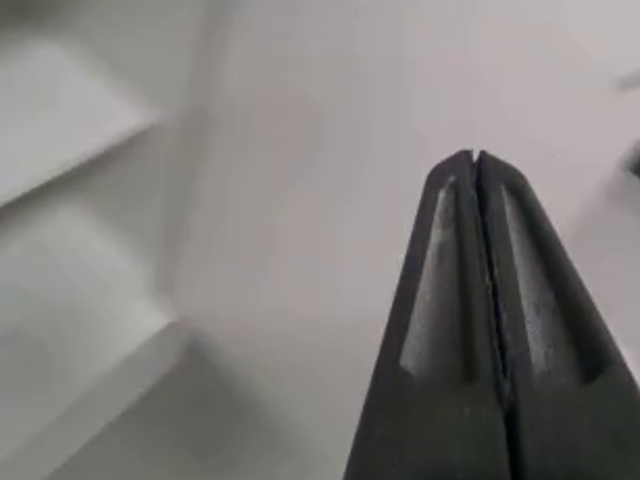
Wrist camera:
In camera coordinates, the spot at column 332, row 99 has a depth of 37.2 centimeters.
The Euclidean distance from the spot at column 109, row 53 to the spot at column 284, row 63 measures 10.1 centimeters.
The Euclidean distance from the spot at column 32, row 49 to the spot at column 107, row 111 measures 6.7 centimeters.
The distance between the camera and the spot at column 284, row 63 comes out to 36.0 centimeters.
The photo places the spot at column 32, row 49 at a depth of 40.3 centimeters.
In camera coordinates, the spot at column 269, row 11 has a depth of 33.9 centimeters.
The spot at column 276, row 126 sits 38.6 centimeters from the camera.
The distance from the camera to the spot at column 107, row 111 is 37.9 centimeters.
